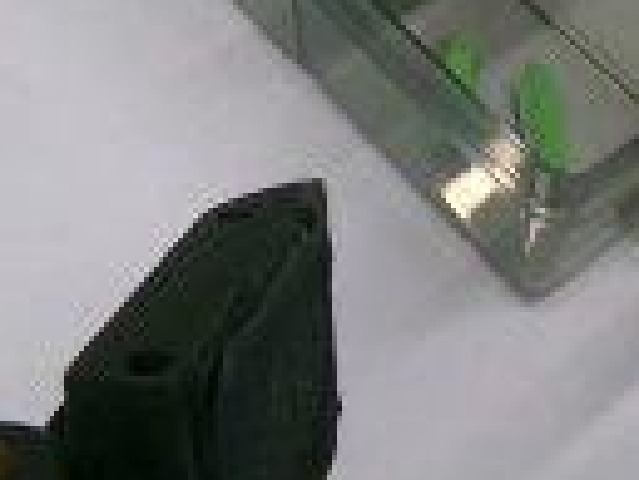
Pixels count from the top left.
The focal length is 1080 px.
Give the 3D distance separating pixel (136, 160) and pixel (364, 180).
a. 0.018 m b. 0.027 m c. 0.012 m d. 0.040 m
=> d
the camera and pixel (364, 180) less than 0.3 m apart?
a. Yes b. No
=> a
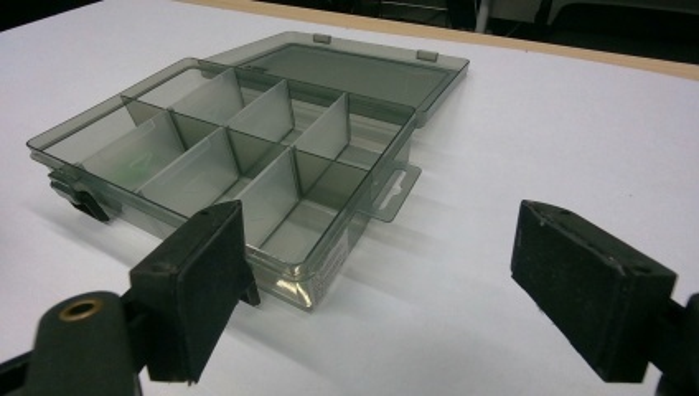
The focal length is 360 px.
Give the 3D distance separating pixel (304, 236) and pixel (157, 99).
a. 0.166 m b. 0.318 m c. 0.086 m d. 0.610 m
=> a
the camera and pixel (132, 142) less than 0.39 m apart?
a. Yes b. No
=> a
